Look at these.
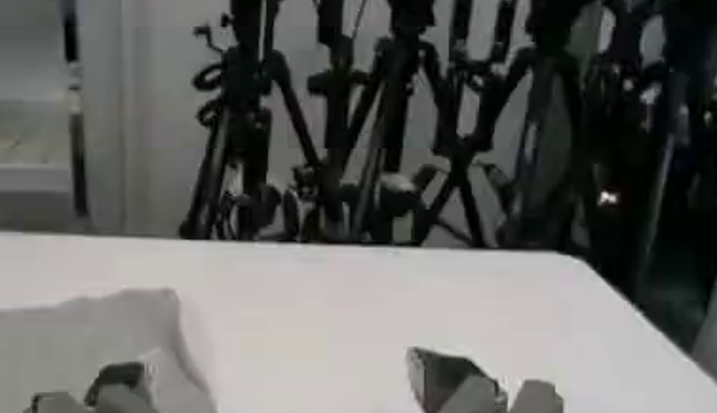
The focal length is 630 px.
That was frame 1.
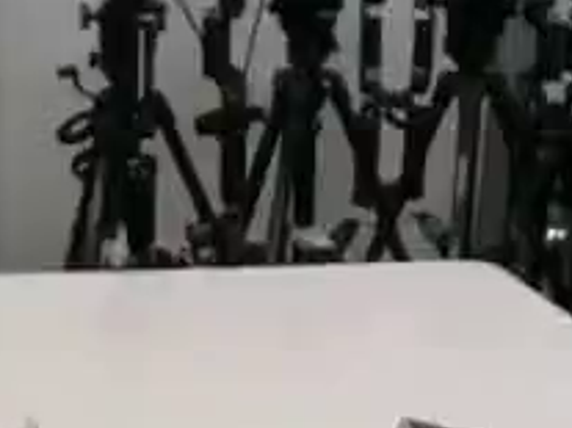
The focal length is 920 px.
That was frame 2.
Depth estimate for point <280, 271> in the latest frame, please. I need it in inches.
29.6

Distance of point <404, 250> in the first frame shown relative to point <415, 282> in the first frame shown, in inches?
2.2

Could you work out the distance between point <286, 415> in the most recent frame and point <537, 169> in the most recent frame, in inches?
40.0

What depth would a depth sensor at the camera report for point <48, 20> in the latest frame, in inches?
63.0

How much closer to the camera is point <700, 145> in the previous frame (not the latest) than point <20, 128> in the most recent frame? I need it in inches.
18.0

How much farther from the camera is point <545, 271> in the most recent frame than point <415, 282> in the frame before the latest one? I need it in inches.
33.2

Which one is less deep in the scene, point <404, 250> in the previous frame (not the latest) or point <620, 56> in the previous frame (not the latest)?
point <404, 250> in the previous frame (not the latest)

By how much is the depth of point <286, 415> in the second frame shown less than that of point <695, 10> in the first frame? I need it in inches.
27.1

